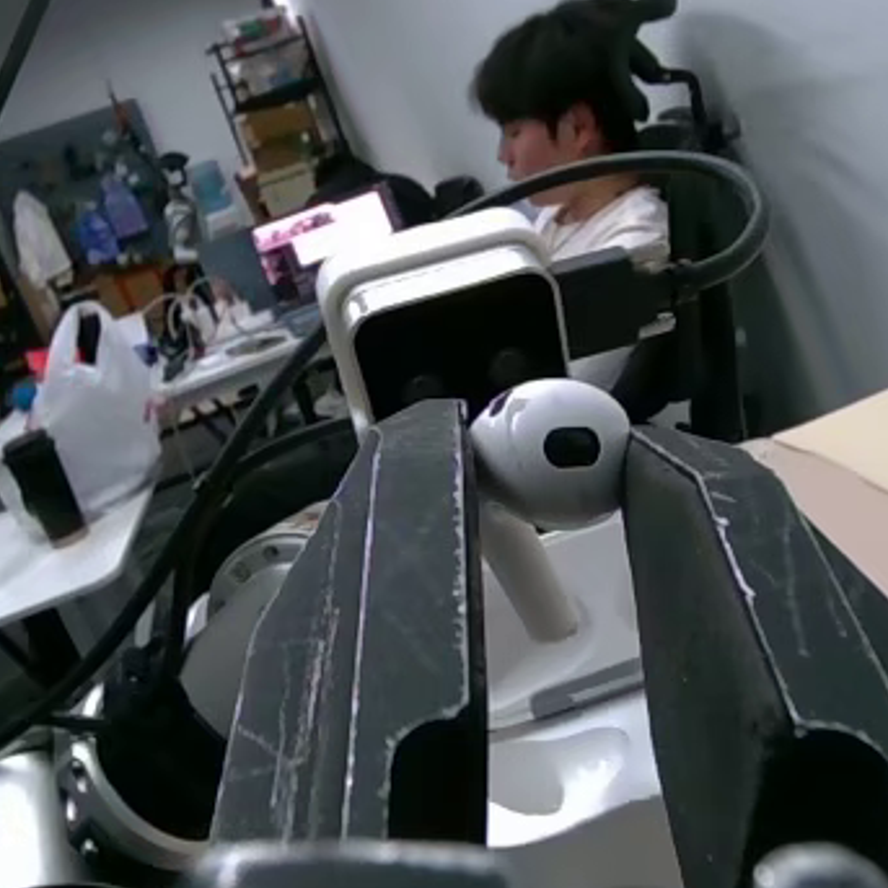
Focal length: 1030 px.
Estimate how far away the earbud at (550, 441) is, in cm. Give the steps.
Actual size ≈ 1.5 cm
Endpoints: (550, 379), (550, 526)
Size in the image = 526 - 379 = 147 px
Depth = focal length × actual size / size in the image = 1030 × 1.5 / 147 = 10.5 cm
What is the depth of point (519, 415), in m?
0.103
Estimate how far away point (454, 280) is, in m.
0.201
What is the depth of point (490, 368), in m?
0.209
